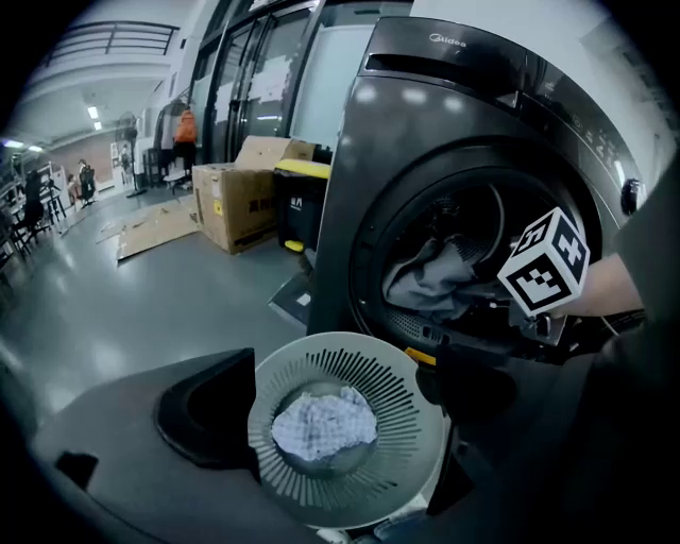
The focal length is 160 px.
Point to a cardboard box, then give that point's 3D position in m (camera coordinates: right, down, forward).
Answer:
(227, 198), at (-0.592, -0.371, 0.670)

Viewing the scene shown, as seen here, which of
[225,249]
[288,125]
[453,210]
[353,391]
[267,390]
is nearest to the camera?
[267,390]

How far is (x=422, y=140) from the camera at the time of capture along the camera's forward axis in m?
0.146

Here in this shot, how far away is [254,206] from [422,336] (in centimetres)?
102.3

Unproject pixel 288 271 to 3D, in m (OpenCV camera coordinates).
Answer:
(-0.313, 0.001, 0.865)

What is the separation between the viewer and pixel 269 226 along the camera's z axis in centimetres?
103.0

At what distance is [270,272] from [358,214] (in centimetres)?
73.6

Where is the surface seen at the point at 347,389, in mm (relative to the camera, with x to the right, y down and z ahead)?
(9, 367, 433)

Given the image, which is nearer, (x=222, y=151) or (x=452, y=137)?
(x=452, y=137)

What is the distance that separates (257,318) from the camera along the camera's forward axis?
0.593 meters

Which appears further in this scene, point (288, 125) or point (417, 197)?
point (288, 125)

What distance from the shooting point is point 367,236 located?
244mm

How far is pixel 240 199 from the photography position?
0.740 m

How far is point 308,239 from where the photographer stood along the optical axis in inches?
36.63

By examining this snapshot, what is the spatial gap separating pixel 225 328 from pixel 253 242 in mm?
622

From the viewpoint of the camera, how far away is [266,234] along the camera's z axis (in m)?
1.031

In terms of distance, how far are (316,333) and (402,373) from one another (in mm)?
237

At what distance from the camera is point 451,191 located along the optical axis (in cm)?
17.2
